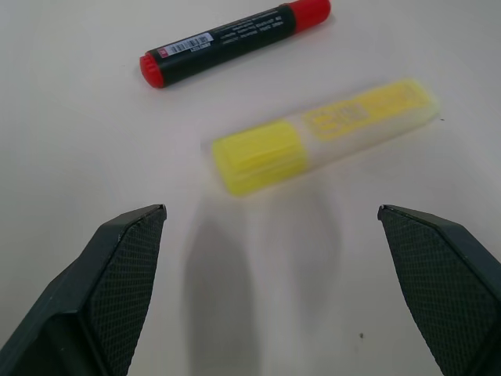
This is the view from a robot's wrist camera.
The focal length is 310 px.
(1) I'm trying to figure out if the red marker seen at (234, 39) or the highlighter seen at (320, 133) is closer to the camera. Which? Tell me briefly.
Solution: The closer one is the highlighter.
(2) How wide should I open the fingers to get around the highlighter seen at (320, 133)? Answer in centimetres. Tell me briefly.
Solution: That'd be about 2.5 centimeters.
